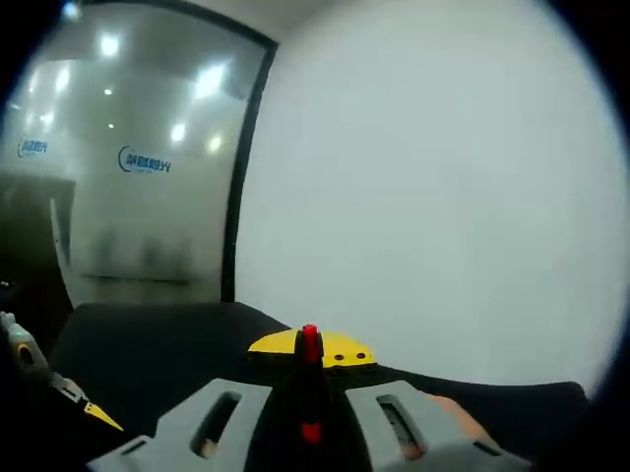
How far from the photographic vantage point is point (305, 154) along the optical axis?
61.3 centimetres

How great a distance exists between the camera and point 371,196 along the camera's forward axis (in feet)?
1.496

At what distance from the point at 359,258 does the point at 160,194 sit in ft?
2.434

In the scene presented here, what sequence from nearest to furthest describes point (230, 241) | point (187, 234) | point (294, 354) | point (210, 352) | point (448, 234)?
1. point (294, 354)
2. point (448, 234)
3. point (210, 352)
4. point (187, 234)
5. point (230, 241)

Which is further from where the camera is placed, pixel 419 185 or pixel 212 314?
pixel 212 314

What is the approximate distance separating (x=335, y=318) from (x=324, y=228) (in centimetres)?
23.4

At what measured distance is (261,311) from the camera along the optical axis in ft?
2.335

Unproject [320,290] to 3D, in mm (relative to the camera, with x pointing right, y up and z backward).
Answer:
(20, -145, -536)

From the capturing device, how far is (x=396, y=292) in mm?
398

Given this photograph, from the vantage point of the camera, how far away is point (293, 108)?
68.3 cm

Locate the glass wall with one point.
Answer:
[128,157]

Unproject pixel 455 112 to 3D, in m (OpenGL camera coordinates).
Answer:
(0.309, 0.268, -0.314)

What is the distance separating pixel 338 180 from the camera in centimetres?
52.2

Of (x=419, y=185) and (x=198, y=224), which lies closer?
(x=419, y=185)

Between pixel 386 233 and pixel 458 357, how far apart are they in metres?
0.313

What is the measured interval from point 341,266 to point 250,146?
716 mm

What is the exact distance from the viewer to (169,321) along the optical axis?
1.562 ft

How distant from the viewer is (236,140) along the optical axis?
864 millimetres
